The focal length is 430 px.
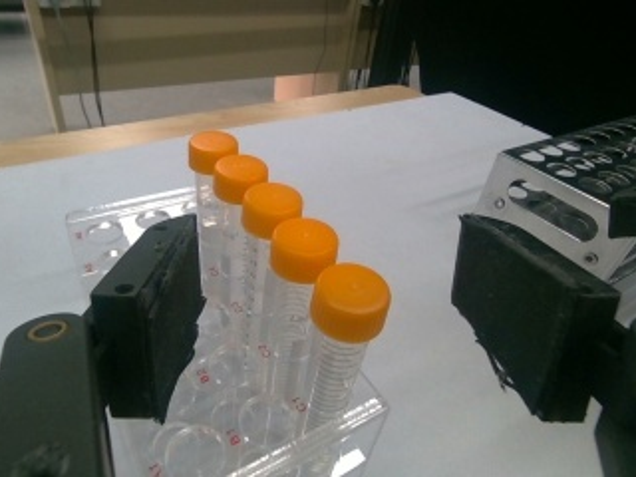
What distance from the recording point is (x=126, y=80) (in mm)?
1430

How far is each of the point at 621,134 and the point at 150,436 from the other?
1.404 feet

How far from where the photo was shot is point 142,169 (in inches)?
15.05

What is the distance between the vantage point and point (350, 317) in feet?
0.369

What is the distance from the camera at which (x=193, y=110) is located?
216.9cm

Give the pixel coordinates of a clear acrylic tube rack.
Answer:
(281,440)

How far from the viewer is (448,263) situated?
0.333 meters

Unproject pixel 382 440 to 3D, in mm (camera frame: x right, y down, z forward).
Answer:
(31, 99, 214)

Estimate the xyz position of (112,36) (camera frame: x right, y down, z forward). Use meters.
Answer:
(-0.663, -0.651, 1.335)

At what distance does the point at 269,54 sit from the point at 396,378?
1.624 m

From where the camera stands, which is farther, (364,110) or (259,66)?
(259,66)

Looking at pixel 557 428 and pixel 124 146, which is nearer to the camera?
pixel 557 428

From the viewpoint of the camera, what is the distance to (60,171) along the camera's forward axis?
363 millimetres

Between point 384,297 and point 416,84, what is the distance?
1.647 meters

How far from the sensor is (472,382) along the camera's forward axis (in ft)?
0.818

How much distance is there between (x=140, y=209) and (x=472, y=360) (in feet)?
0.677

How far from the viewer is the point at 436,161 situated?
1.536ft

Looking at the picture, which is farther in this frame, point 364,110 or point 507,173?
point 364,110
